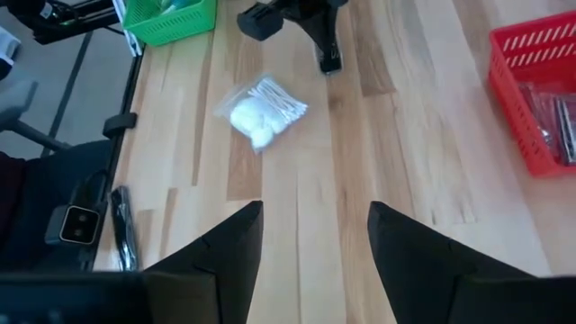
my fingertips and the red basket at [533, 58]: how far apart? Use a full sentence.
The straight-line distance between the gripper tips and the red basket is 0.344 meters.
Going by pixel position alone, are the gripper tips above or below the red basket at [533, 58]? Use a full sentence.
The gripper tips appear below the red basket at [533, 58] in the 2D image.
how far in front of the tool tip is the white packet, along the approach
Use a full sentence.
The along-axis distance from the fingertips to the white packet works out to 0.277 meters.
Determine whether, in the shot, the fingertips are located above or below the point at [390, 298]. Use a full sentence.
The fingertips appear above the point at [390, 298] in the shot.
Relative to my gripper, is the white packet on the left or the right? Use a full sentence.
For alignment with the white packet, the direction of travel is left.
